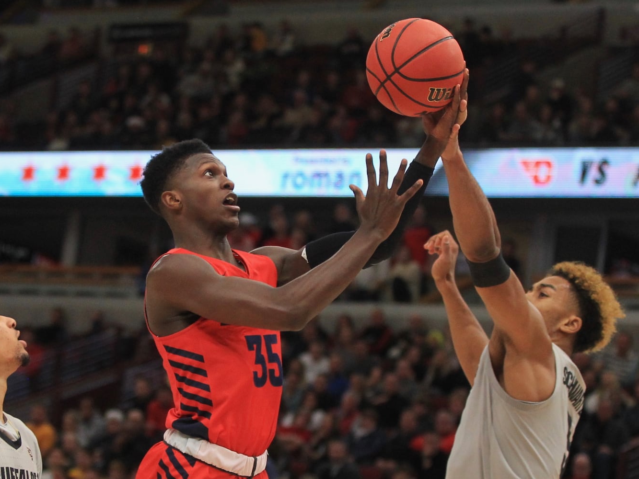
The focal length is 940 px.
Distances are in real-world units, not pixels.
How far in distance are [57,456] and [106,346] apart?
4753mm

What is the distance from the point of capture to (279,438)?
409 inches

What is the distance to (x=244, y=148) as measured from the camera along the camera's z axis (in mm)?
16053

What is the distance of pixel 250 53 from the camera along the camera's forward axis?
18.8 m

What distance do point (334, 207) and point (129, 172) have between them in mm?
3961

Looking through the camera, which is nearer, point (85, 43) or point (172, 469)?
point (172, 469)

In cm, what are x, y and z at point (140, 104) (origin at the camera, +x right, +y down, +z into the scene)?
(-351, -265, 1830)

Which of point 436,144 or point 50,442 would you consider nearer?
point 436,144

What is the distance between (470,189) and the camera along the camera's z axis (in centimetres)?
373

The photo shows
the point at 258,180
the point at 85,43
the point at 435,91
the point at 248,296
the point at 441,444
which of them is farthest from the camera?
the point at 85,43

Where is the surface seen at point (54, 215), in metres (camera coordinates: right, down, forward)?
(-5.60, -0.51, 19.65)

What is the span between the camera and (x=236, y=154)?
634 inches

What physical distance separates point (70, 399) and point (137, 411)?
11.0 ft

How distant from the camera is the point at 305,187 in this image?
51.3 feet

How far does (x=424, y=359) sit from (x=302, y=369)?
1.58 metres

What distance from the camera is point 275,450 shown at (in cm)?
1003

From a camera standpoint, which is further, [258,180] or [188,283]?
[258,180]

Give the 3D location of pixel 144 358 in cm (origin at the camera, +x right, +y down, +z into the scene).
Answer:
(-271, 183, 1440)

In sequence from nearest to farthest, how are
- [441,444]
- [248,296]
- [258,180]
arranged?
[248,296] → [441,444] → [258,180]

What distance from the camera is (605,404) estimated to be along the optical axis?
31.2 ft

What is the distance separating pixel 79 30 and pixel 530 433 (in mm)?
19742

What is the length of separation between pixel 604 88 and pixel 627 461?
8550mm

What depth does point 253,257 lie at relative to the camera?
3.79 m
